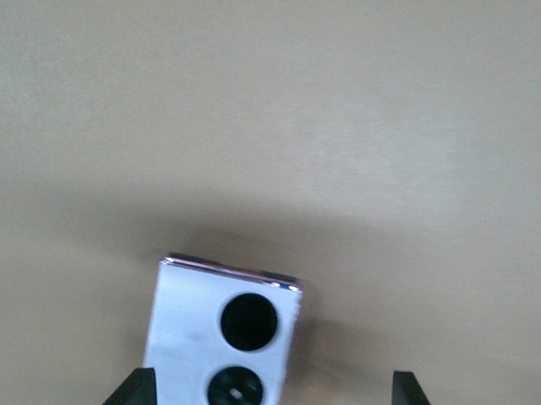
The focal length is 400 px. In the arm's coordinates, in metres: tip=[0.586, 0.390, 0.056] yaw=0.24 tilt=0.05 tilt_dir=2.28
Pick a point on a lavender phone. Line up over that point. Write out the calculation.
Lavender phone: at (224, 344)
Where the gripper would land: (282, 353)
Gap right in the image ≈ -0.027 m
Gap up in the image ≈ 0.006 m
Image right, in the arm's axes = (cos(yaw), sin(yaw)) = (cos(0.24), sin(0.24)) = (0.971, 0.238)
Image up, in the arm's axes = (-sin(yaw), cos(yaw)) = (-0.238, 0.971)
Move = gap right × image right + gap up × image up = -0.027 × (0.971, 0.238) + 0.006 × (-0.238, 0.971) = (-0.028, -0.001) m
Goal = tip + move = (0.586, 0.390) + (-0.028, -0.001) = (0.558, 0.389) m
Length of the move = √((-0.028)² + (-0.001)²) = 0.028 m
Lined up to begin with (within 0.02 m)? 0.028 ≥ 0.02, so no
